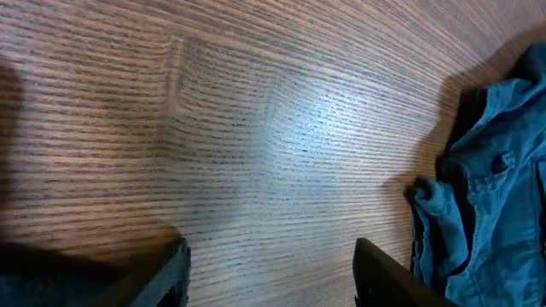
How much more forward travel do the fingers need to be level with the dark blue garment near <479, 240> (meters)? 0.078m
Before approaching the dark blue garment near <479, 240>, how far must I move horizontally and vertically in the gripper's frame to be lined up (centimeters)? Right 14.6cm; down 6.8cm
